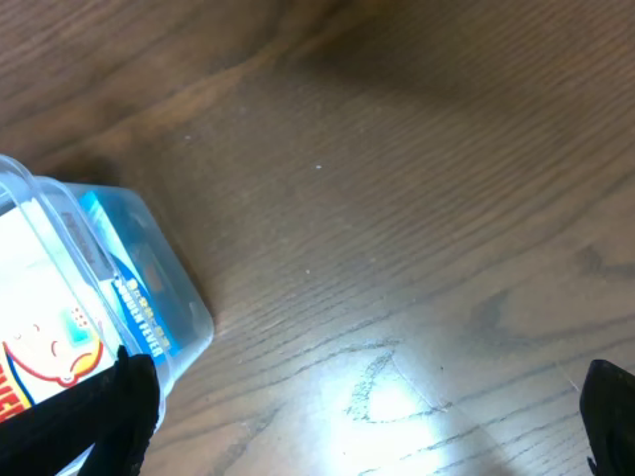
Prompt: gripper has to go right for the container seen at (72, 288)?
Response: no

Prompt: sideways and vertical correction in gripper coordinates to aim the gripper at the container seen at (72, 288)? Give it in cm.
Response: left by 13.7 cm, then down by 3.2 cm

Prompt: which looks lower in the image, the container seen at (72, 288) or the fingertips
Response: the fingertips

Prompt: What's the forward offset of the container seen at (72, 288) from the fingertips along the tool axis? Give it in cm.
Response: 9.5 cm

